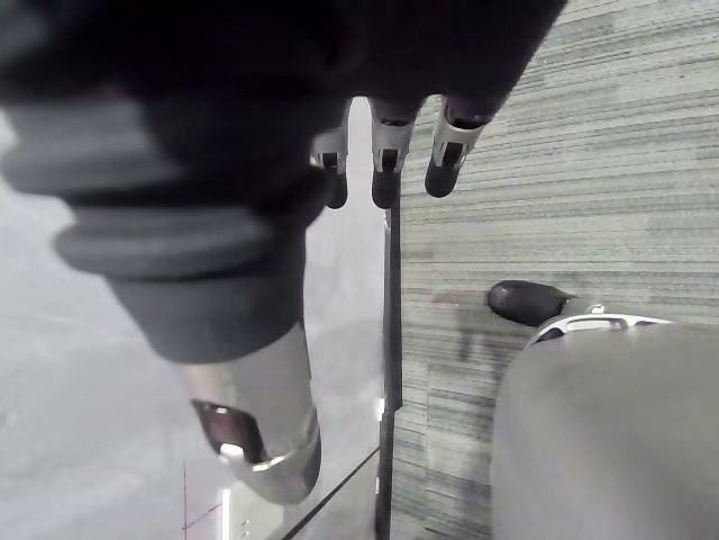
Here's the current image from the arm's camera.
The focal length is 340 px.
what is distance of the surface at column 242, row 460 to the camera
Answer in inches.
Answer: approximately 3.0 in
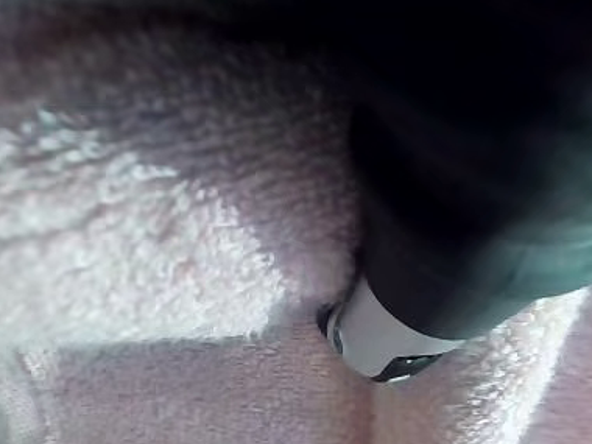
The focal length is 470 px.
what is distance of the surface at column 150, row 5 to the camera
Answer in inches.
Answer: approximately 3.7 in
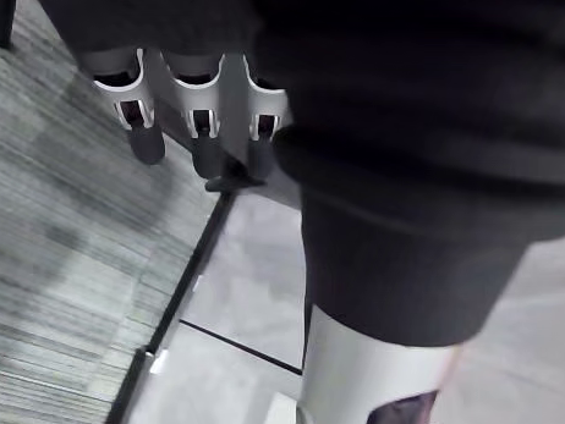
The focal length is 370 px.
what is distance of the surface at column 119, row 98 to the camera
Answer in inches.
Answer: approximately 5.6 in
